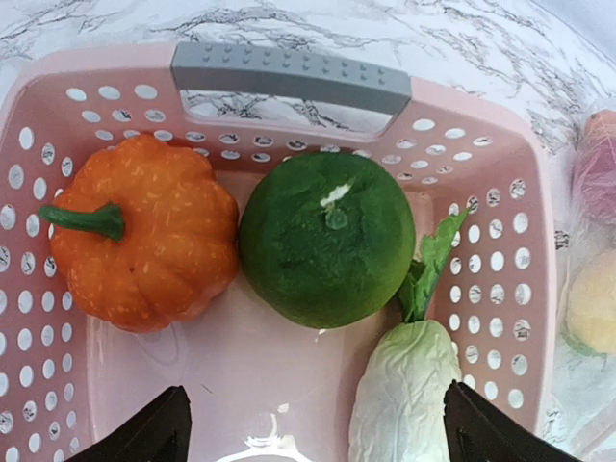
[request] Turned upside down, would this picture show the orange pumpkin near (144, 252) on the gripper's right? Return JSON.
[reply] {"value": "yes"}
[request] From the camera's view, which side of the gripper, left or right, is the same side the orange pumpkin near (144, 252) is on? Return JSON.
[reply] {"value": "left"}
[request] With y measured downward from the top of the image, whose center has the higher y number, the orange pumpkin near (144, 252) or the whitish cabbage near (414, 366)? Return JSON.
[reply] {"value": "the whitish cabbage"}
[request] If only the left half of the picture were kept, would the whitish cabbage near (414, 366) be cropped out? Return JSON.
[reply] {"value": "yes"}
